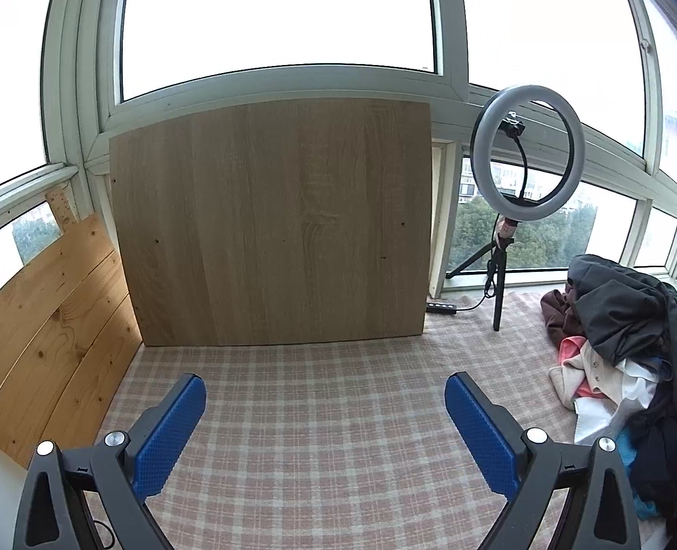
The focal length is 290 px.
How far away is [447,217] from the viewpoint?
51.2 cm

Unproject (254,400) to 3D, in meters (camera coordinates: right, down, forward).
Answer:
(-0.121, 0.180, 0.382)

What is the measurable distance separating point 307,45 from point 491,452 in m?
0.532

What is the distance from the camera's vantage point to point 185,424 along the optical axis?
0.080m

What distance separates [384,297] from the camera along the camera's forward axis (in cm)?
47.3

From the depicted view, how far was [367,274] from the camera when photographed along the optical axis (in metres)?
0.458

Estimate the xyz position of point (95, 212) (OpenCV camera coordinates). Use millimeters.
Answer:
(-456, -125, 403)

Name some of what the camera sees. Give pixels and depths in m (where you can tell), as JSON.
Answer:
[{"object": "bare checked cloth", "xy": [312, 442], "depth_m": 0.327}, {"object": "ring light", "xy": [528, 146]}]

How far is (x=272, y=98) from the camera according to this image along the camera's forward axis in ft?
1.215

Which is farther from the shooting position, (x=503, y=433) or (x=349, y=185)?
(x=349, y=185)

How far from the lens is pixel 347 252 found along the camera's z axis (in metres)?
0.443

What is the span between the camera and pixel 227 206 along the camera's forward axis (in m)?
0.403

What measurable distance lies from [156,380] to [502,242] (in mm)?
652

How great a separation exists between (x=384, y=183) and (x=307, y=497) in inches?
16.87

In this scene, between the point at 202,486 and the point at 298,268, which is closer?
the point at 202,486

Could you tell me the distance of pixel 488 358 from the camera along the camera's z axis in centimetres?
44.6

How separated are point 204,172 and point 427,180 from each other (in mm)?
335
